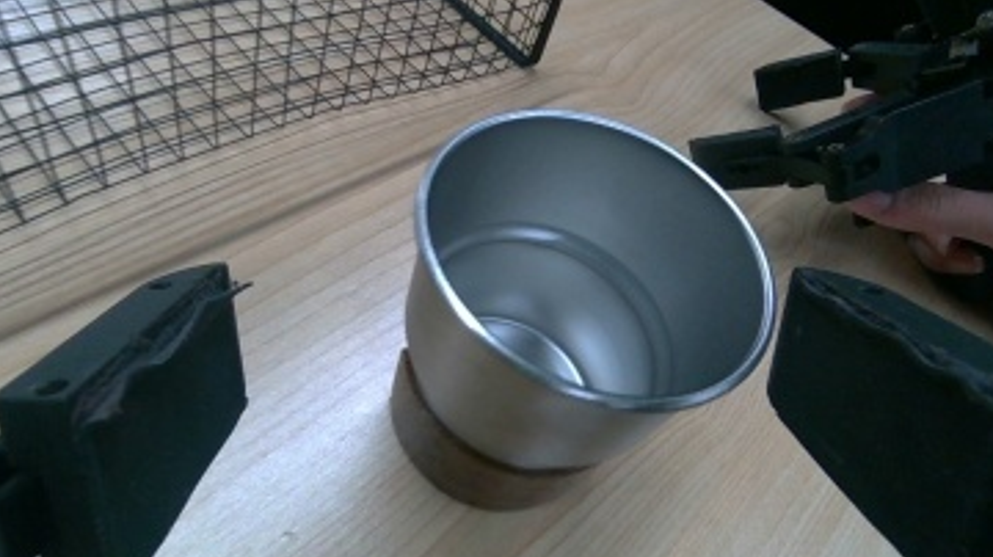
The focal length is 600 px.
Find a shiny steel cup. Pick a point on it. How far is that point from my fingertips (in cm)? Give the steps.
Where the fingertips would meet: pixel (495, 274), depth: about 10.8 cm
Shiny steel cup: pixel (588, 315), depth: about 18.5 cm
Ahead = object depth - fingertip depth = 18.5 - 10.8 = 7.7 cm
Right of the fingertips: about 3.2 cm
Down from the fingertips: about 0.9 cm
Total distance = sqrt(ahead^2 + right^2 + down^2) = sqrt(7.7^2 + 3.2^2 + 0.9^2) = 8.4 cm
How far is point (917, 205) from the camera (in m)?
0.229
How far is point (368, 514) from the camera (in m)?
0.164
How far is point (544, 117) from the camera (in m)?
0.146
